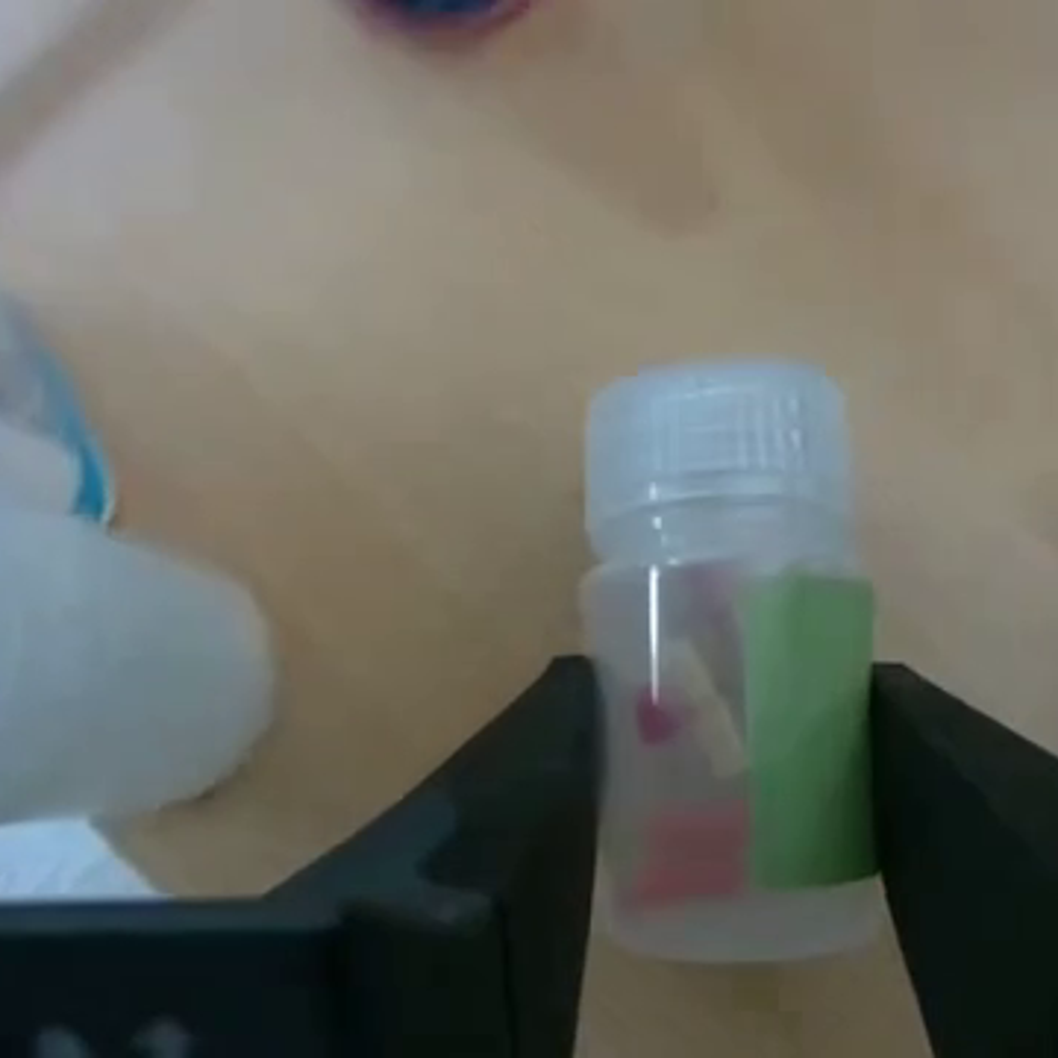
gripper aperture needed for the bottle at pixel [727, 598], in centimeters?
2.9

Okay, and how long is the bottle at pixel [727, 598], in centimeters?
6.4

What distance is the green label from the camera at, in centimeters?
10.0

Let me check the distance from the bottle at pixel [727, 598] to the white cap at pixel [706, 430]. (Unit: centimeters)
1.9

